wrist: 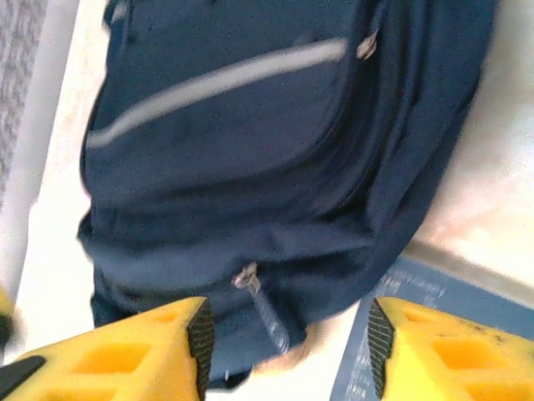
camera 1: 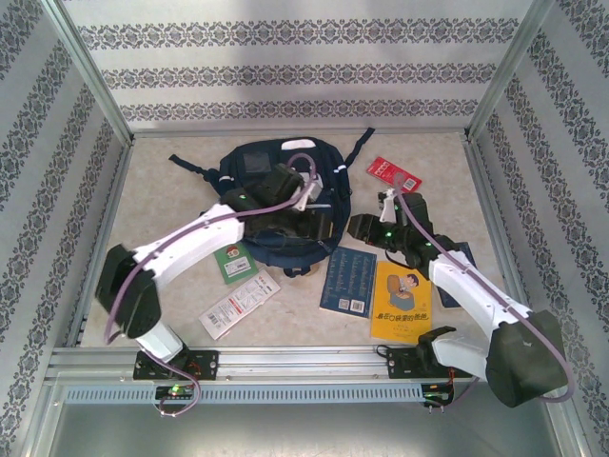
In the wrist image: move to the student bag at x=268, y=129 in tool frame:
0.01 metres to the left, then 0.01 metres up, then 0.12 metres forward
